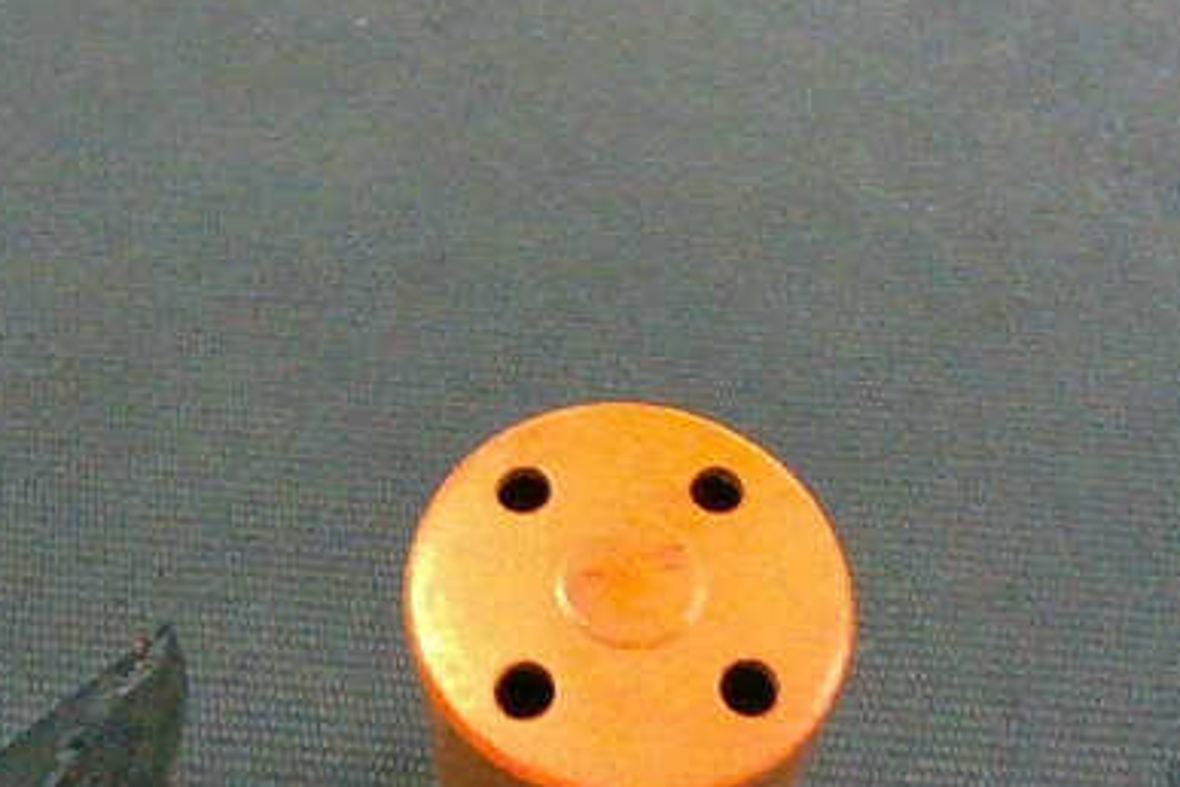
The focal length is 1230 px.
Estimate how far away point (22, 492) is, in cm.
22.2
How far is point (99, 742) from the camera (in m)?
0.09
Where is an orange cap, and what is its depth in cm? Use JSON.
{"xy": [629, 617], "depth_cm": 11.8}
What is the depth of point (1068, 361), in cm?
24.6
